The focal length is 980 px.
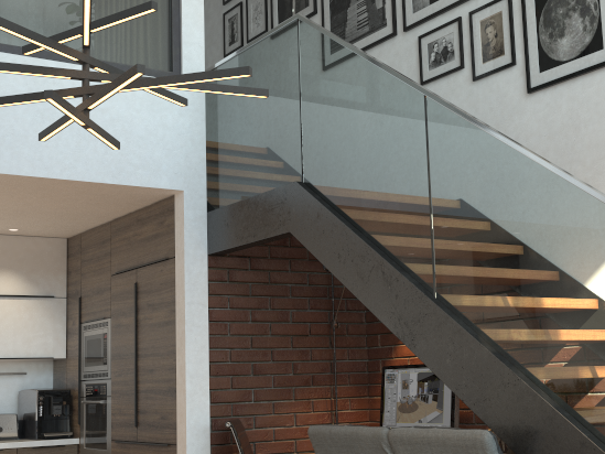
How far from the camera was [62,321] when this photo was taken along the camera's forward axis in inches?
303

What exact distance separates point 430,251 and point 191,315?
2.09m

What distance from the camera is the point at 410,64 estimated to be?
6.45 m

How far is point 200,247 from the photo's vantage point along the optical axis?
609cm

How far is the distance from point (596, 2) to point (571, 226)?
6.34 ft

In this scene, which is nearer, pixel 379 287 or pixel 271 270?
pixel 379 287

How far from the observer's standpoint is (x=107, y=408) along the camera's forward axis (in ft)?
22.7

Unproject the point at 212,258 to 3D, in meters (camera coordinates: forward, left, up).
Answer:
(6.13, 0.56, -0.20)

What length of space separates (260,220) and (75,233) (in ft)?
8.21

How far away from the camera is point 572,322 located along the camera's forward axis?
12.0 feet

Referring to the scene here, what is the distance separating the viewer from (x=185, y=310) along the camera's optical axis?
5.98 meters

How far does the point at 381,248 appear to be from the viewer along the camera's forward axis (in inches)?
184

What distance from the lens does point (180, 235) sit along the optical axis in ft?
20.0

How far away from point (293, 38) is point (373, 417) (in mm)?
2624

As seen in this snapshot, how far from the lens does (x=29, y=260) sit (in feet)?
25.0

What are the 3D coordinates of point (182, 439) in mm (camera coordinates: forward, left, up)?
(5895, 721, -1276)

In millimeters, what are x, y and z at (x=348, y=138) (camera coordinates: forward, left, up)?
(4970, -236, 451)

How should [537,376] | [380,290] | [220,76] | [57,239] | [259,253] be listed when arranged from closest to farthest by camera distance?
[220,76] → [537,376] → [380,290] → [259,253] → [57,239]

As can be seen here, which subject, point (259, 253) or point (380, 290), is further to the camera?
point (259, 253)

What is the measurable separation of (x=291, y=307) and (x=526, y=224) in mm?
2740

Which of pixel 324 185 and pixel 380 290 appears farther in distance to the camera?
pixel 324 185

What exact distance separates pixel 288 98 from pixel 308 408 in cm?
208

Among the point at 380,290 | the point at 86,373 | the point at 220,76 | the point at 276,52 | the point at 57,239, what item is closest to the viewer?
the point at 220,76
